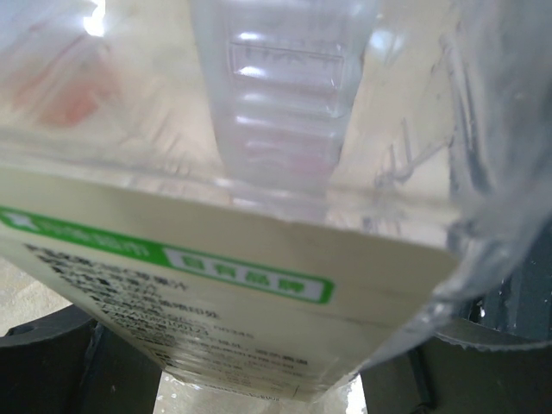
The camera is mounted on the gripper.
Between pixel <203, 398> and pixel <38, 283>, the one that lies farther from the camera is pixel <38, 283>.
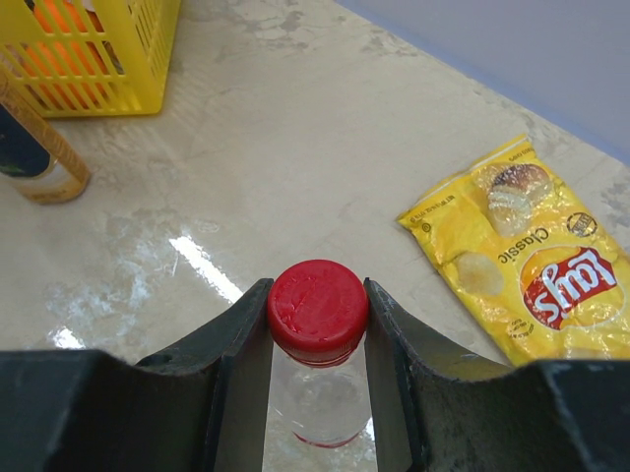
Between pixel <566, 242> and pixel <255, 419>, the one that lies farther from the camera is pixel <566, 242>.
